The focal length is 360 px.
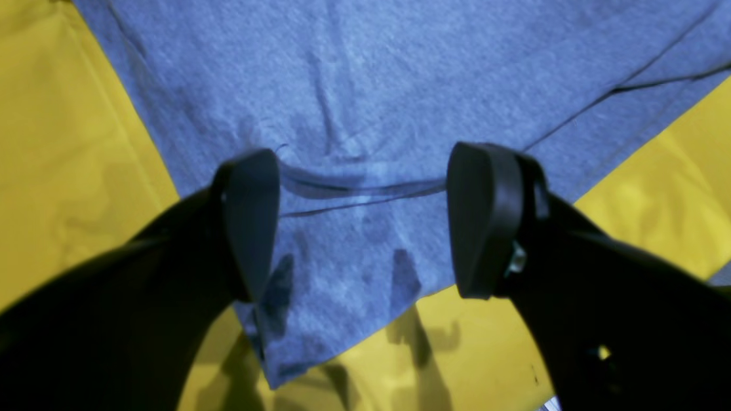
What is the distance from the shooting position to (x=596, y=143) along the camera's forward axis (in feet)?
0.851

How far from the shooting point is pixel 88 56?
0.808 ft

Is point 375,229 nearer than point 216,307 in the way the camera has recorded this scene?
No

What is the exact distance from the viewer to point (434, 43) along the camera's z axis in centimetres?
26.8

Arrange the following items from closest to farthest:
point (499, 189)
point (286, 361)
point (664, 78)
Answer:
point (499, 189), point (286, 361), point (664, 78)

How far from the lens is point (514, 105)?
0.254 m

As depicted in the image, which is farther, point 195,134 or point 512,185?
point 195,134

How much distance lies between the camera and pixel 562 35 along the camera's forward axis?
0.914 feet

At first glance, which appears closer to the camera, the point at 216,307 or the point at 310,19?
the point at 216,307

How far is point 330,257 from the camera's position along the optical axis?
21.6 centimetres

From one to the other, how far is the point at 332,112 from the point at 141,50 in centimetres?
13.6

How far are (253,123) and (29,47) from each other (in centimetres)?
17.2

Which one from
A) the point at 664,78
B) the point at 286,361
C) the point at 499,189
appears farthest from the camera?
the point at 664,78

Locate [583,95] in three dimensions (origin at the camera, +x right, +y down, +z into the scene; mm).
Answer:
(164, -83, 263)

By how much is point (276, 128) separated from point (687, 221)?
309mm

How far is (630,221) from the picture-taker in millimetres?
254

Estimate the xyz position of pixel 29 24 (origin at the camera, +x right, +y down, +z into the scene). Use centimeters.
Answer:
(-24.1, -13.0, 25.1)

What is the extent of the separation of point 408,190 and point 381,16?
0.143 metres

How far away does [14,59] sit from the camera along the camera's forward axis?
0.244 metres

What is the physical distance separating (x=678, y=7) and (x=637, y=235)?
0.203 meters

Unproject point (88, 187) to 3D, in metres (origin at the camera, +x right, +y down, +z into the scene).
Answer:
(-0.173, -0.012, 0.223)

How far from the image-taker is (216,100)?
23.8cm

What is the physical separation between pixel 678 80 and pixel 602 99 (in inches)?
3.19
